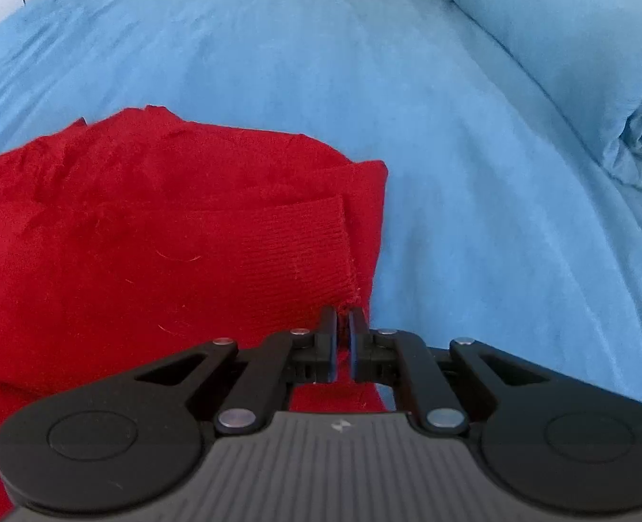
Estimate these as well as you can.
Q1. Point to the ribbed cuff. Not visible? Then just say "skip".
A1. column 306, row 242

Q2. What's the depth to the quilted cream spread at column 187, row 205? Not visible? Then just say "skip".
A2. skip

